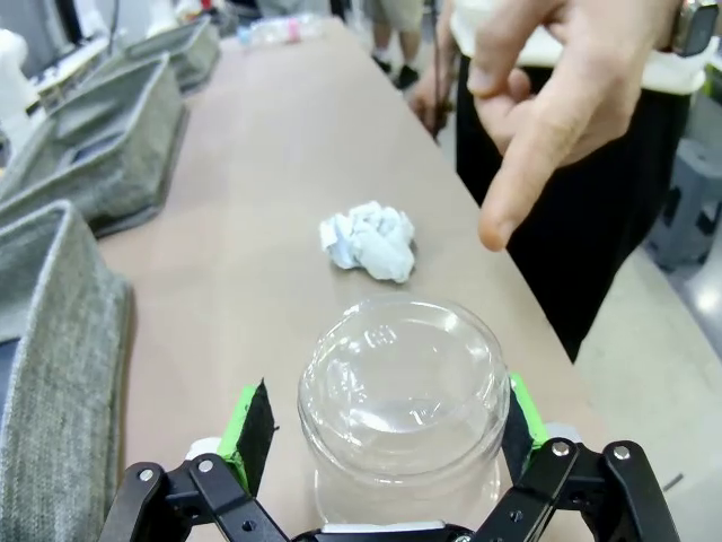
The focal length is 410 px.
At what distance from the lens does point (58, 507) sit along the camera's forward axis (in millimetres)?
130

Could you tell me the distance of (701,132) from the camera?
1.580 m

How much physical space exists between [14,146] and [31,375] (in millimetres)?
899

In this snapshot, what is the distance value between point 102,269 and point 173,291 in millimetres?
58

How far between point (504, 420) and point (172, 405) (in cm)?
19.0

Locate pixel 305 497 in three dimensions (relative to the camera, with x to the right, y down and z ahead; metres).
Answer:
(-0.026, 0.104, 0.180)

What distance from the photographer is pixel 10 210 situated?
0.299 m

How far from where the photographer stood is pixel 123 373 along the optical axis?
0.239m

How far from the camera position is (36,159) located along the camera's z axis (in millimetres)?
420

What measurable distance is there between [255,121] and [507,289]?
0.371 metres

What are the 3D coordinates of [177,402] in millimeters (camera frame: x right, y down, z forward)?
(-108, 72, 223)

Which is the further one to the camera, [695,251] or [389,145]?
[695,251]

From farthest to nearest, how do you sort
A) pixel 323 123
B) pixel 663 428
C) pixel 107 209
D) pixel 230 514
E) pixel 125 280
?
pixel 663 428, pixel 323 123, pixel 107 209, pixel 125 280, pixel 230 514

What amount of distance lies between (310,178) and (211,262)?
0.121 meters

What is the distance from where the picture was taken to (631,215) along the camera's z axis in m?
0.381

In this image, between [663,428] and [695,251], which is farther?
[695,251]

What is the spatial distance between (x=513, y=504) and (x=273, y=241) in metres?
0.266

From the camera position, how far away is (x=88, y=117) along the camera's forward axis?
494 millimetres

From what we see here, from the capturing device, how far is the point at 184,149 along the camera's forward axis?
1.473ft

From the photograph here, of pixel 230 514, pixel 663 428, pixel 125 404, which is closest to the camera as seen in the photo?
pixel 230 514

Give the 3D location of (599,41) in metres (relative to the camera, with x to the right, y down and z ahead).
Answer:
(0.094, -0.094, 0.124)

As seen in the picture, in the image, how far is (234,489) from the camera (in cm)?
8.5

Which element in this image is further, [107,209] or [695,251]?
[695,251]
